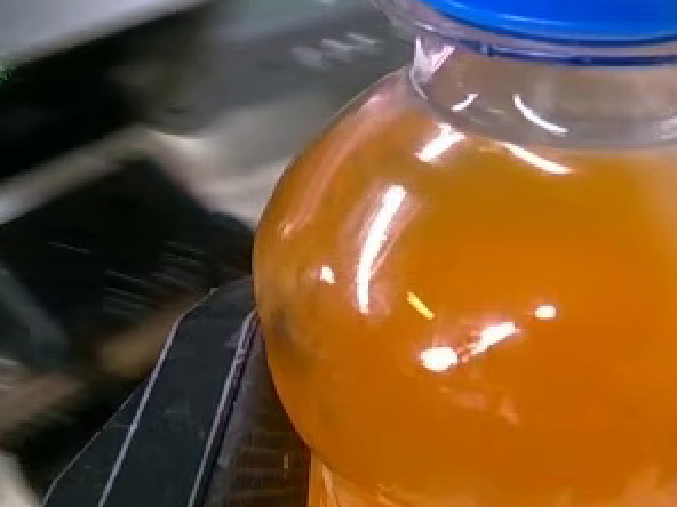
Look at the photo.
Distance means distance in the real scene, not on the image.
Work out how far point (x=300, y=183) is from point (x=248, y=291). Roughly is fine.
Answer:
About 1 cm.
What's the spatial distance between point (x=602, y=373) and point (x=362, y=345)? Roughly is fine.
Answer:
I'd say 2 cm.
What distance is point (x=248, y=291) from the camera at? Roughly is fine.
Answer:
About 8 cm.
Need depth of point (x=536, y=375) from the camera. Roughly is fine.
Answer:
7 cm.
